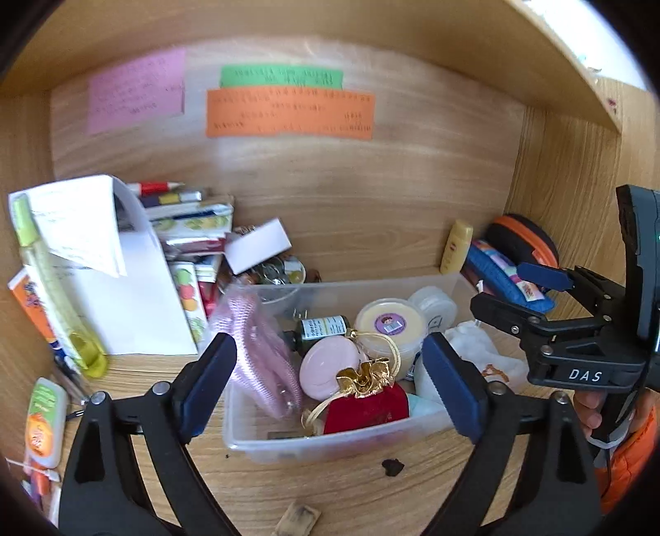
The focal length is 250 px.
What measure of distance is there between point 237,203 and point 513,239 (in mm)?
425

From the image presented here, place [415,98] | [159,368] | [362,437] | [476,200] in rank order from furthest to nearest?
[476,200] > [415,98] > [159,368] > [362,437]

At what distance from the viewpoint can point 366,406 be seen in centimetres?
16.3

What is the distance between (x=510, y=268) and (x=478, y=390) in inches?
14.18

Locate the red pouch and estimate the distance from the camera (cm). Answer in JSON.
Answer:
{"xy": [367, 408], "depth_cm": 16.2}

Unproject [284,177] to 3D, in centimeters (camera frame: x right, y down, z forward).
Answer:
(-5.8, -11.2, 30.1)

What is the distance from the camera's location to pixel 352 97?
26.3 centimetres

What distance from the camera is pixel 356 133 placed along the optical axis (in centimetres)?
29.2

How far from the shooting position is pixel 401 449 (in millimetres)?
176

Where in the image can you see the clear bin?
(330, 447)

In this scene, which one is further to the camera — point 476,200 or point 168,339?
point 476,200

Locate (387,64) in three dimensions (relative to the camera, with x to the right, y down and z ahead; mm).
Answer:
(73, -259, 242)

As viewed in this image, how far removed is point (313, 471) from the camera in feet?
0.516

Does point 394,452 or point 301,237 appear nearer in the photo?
point 394,452

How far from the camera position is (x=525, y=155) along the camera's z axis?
13.26 inches

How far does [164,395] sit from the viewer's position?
0.063 meters

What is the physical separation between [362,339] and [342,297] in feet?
0.222

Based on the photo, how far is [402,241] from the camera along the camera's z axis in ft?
1.314

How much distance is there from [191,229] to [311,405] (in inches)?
7.52
